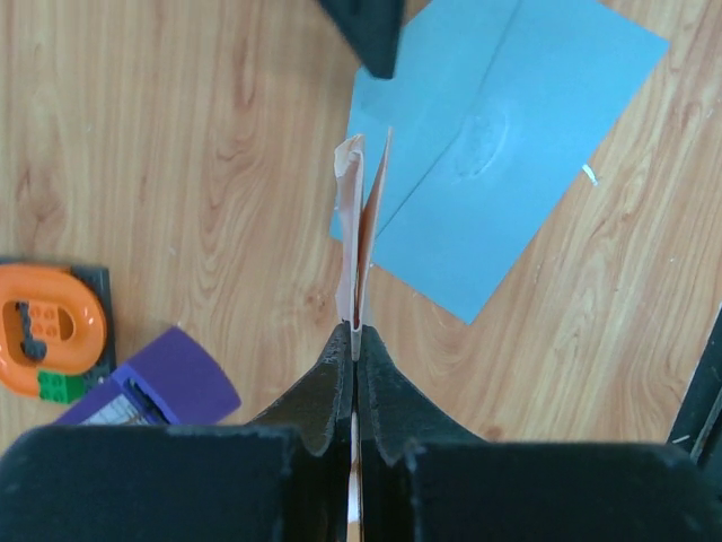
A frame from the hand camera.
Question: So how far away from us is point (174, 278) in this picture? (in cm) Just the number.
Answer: 42.2

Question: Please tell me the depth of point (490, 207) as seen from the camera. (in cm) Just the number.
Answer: 34.3

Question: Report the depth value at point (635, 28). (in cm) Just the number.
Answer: 29.9

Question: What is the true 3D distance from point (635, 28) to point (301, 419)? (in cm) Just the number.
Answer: 33.2

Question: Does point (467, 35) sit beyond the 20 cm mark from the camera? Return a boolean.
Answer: True

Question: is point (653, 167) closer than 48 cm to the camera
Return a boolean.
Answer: True

